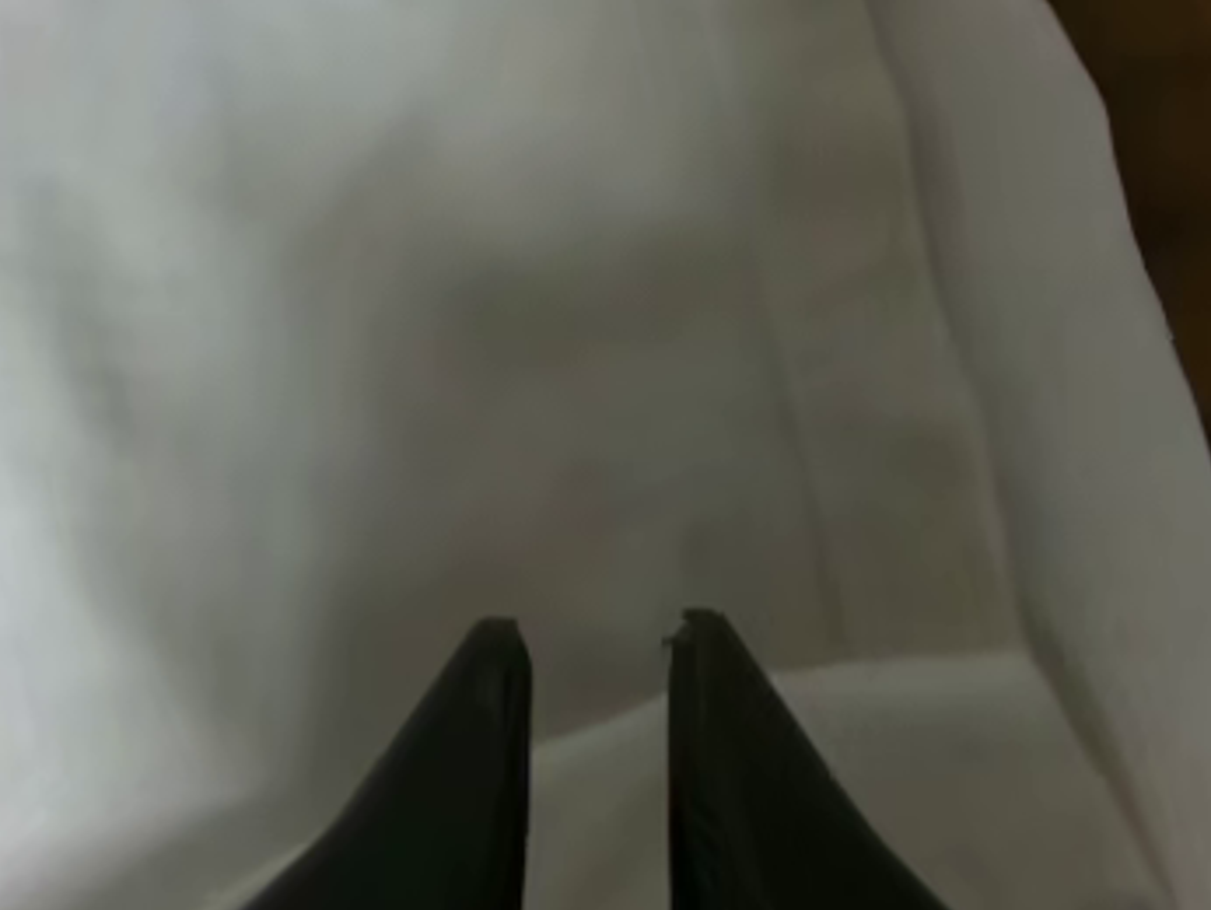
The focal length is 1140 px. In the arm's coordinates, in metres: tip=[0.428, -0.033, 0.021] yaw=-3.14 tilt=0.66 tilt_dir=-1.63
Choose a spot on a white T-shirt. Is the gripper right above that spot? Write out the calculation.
White T-shirt: at (190, 194)
Spot straight below the gripper: (583, 672)
Offset right in the image ≈ -0.047 m
Offset up in the image ≈ 0.055 m
Image right, in the arm's axes = (cos(yaw), sin(yaw)) = (cos(-3.14), sin(-3.14)) = (-1.000, -0.002)
Image up, in the arm's axes = (-sin(yaw), cos(yaw)) = (0.002, -1.000)
Move = offset right · image right + offset up · image up = -0.047 · (-1.000, -0.002) + 0.055 · (0.002, -1.000) = (0.047, -0.055) m
New position = tip + move = (0.428, -0.033) + (0.047, -0.055) = (0.475, -0.088) m
Distance to move = √(0.047² + (-0.055)²) = 0.072 m
Lined up (within 0.02 m)? 0.072 ≥ 0.02, so no
